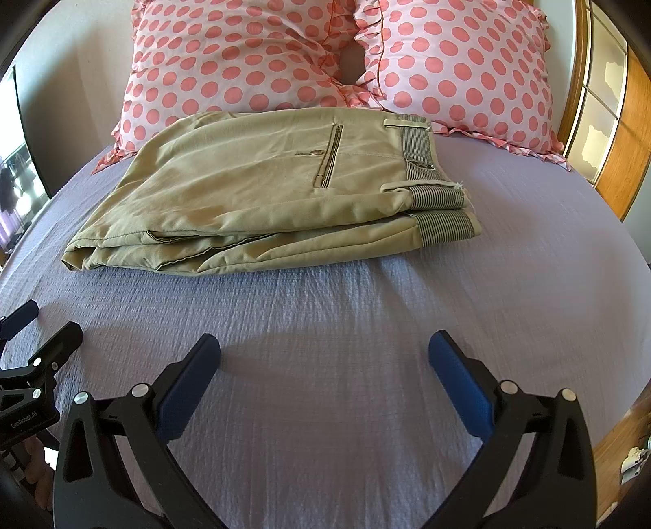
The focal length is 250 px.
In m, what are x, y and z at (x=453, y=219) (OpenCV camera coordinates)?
(0.069, -0.024, 0.120)

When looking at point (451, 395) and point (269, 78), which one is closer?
point (451, 395)

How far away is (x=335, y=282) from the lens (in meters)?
0.136

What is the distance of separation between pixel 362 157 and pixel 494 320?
0.152 meters

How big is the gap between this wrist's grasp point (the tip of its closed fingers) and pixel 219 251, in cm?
7.5

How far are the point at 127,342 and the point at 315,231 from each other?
12.9 centimetres

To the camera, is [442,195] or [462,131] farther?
[462,131]

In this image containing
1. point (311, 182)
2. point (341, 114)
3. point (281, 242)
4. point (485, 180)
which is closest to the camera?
point (281, 242)

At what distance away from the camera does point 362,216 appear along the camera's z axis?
0.123 metres

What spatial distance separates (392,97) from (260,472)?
1.397 feet

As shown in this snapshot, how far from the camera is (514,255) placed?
0.473 ft

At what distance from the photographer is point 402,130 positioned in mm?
220

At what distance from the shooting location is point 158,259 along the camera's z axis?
12.6 centimetres

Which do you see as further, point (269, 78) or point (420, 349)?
point (269, 78)

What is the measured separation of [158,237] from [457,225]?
0.173 metres

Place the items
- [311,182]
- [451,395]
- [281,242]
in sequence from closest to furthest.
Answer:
[451,395] → [281,242] → [311,182]

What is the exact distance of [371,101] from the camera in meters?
0.328

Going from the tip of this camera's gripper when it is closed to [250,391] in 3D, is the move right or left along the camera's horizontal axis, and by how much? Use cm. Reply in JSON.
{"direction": "left", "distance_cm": 3.4}

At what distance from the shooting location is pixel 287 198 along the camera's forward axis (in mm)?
149

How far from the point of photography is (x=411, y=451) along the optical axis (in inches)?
3.05

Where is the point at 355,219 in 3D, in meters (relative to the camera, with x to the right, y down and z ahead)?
(0.016, -0.023, 0.124)

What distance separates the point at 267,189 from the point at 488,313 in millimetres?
159

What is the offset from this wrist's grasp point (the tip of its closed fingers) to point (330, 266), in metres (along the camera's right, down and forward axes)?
(0.003, -0.035, 0.014)

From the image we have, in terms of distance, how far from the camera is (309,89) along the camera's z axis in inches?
12.29

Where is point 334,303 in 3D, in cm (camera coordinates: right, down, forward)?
(0.5, 2.0, 12.7)

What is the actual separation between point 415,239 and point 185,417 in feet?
0.421

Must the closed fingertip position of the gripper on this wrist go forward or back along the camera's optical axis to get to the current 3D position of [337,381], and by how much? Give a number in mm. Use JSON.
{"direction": "back", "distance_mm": 28}
